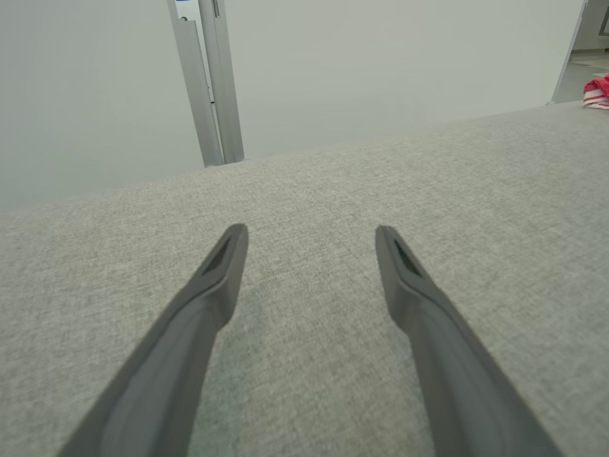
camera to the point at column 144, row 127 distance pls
~47.0 cm
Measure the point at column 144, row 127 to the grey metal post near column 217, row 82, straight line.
~13.6 cm
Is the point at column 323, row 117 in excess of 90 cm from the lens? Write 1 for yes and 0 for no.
0
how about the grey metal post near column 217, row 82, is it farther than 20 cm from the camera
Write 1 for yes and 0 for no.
1
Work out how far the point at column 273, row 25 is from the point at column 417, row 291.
~53.3 cm
